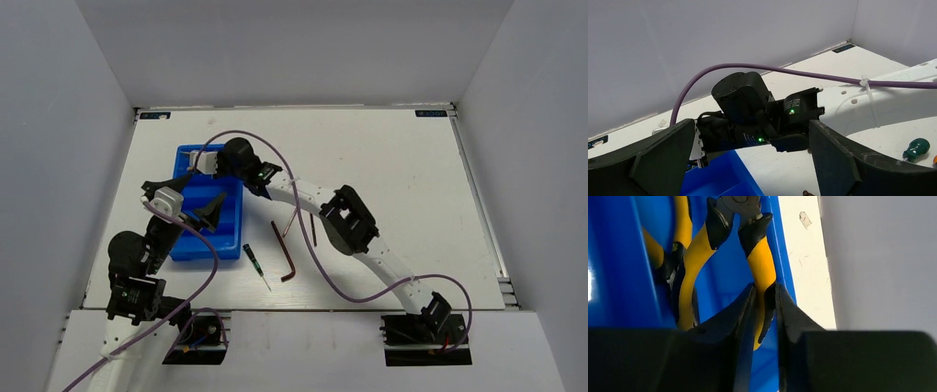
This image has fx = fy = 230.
viewer distance to the blue tray at (x=618, y=218) (millimetres) = 129
the blue tray at (x=618, y=218) offset from gripper (L/R) (millimetres; positive means right) = -82
